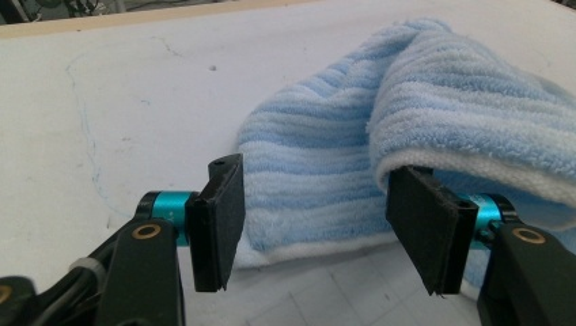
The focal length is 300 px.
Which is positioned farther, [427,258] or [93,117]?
[93,117]

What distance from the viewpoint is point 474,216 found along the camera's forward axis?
6.9 centimetres

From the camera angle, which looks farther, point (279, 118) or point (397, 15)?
point (397, 15)

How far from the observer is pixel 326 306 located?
0.391 ft

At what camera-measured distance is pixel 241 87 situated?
213 mm

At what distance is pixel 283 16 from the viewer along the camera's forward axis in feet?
0.995

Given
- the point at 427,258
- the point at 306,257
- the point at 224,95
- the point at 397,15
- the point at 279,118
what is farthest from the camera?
the point at 397,15

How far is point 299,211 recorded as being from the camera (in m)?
0.130

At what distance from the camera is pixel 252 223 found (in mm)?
118

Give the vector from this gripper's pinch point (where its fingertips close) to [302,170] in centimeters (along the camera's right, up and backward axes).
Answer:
(-0.2, 0.4, -3.9)

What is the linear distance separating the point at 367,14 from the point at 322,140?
0.235 m

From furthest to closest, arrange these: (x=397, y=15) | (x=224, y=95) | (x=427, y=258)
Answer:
(x=397, y=15) > (x=224, y=95) > (x=427, y=258)

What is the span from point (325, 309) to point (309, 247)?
0.081 ft

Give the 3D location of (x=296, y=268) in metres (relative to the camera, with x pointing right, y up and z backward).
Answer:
(0.004, -0.046, -0.129)

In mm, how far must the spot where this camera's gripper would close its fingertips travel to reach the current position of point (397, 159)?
32

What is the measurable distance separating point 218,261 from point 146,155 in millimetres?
111

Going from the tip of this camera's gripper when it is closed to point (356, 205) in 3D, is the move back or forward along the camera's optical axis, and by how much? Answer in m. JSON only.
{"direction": "forward", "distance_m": 0.022}

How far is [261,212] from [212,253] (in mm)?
53

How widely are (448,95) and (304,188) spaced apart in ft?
0.236

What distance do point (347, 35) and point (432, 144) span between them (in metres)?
0.228

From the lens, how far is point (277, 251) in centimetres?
12.8

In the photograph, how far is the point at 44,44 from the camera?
0.224 metres

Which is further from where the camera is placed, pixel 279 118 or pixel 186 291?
pixel 279 118

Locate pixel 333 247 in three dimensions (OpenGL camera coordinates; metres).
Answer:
(0.020, -0.037, -0.130)

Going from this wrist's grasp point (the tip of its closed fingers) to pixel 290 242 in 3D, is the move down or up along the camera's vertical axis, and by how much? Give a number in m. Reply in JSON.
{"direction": "down", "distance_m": 0.027}

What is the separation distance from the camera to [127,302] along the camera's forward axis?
4.8 cm

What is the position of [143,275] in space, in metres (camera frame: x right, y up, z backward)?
(-0.026, -0.020, -0.053)
